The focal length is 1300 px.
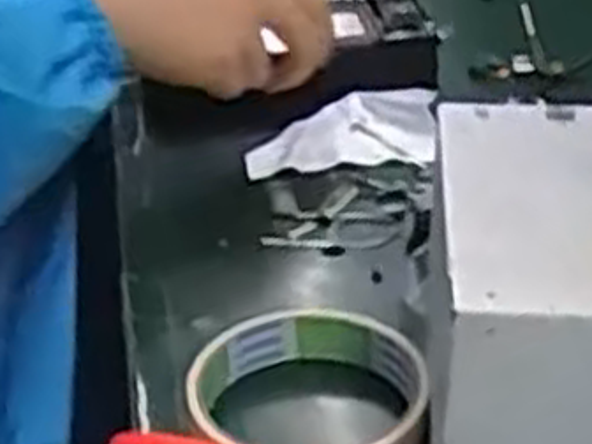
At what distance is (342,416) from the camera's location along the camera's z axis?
0.519 m

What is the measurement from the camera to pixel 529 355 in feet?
1.206

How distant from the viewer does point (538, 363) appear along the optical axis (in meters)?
0.370

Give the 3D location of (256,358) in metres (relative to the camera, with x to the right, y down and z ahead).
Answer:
(-0.015, 0.053, 0.508)

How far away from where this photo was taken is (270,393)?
0.517 metres

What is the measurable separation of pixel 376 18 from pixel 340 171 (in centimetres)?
11.7

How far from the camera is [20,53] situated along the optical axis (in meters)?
0.543

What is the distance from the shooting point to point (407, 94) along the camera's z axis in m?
0.683

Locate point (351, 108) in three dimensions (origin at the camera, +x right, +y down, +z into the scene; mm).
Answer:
(29, -59, 673)

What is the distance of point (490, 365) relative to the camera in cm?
36.9

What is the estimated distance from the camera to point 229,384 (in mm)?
495

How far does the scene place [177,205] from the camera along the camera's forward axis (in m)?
0.630

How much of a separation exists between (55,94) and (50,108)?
0.011 m

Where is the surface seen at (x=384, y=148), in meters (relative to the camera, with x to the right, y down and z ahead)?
(0.045, -0.037, 0.649)
